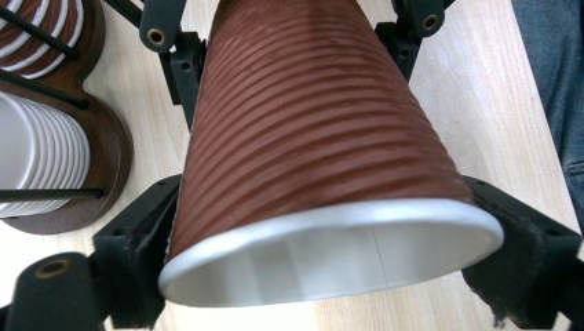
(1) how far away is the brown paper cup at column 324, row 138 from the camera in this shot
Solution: 5.1 centimetres
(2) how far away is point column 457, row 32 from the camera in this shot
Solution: 21.3 centimetres
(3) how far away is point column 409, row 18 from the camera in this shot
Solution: 9.7 centimetres
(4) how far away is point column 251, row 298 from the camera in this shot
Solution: 10.2 centimetres
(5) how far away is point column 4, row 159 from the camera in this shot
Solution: 15.3 centimetres
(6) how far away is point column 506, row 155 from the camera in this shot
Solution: 20.4 centimetres
